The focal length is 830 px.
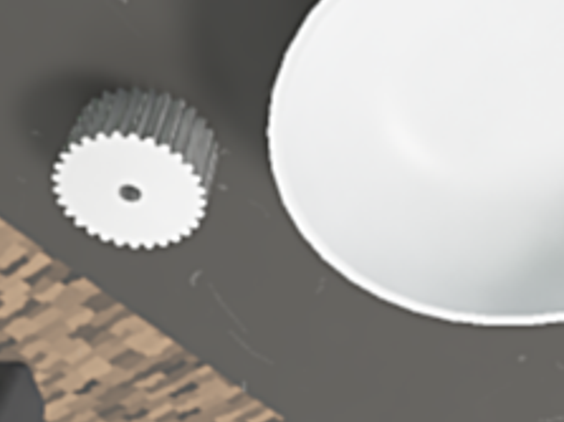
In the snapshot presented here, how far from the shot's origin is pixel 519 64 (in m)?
0.235

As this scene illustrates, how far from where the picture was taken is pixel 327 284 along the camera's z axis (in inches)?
12.20

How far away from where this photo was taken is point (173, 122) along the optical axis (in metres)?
0.251

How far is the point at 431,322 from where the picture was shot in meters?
0.319

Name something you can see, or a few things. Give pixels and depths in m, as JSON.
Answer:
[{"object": "bowl", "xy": [539, 104], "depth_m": 0.244}, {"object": "gear", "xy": [137, 168], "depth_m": 0.249}]

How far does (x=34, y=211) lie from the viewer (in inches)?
11.72
